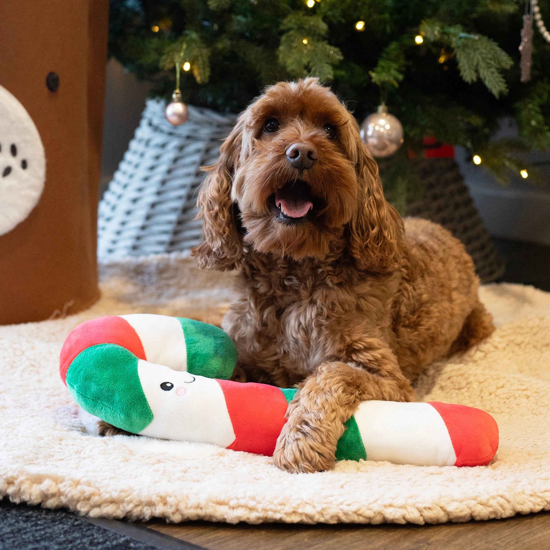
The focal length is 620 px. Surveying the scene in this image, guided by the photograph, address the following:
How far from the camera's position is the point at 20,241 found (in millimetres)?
2199

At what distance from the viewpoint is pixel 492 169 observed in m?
2.55

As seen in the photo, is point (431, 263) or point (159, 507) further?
point (431, 263)

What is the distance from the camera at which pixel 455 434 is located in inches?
54.8

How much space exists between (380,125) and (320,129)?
725mm

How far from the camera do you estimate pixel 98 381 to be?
1370 mm

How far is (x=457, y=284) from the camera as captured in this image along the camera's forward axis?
2150 millimetres

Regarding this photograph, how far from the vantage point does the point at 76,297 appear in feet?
8.25

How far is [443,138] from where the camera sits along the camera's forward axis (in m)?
2.51

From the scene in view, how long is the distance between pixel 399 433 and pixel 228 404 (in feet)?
1.28

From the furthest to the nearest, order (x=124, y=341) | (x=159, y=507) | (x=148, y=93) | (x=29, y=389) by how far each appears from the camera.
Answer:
(x=148, y=93) > (x=29, y=389) > (x=124, y=341) > (x=159, y=507)

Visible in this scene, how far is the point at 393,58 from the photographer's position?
2.32 meters

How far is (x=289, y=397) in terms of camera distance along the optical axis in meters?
1.51

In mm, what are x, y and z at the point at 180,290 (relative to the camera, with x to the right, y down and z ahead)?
(-439, 72, 2902)

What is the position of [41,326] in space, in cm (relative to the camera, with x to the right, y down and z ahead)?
(-85, 19, 228)

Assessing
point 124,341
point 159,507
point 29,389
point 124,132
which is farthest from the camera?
point 124,132

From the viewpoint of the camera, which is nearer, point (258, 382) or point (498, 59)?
point (258, 382)

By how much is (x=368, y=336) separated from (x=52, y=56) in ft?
4.81

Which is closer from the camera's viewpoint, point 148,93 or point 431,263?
point 431,263

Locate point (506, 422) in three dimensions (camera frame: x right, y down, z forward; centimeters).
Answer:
(67, 42, 180)

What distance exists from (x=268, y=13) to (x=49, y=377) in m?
1.53

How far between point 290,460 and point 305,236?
54 cm

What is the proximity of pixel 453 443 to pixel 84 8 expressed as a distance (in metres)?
1.93
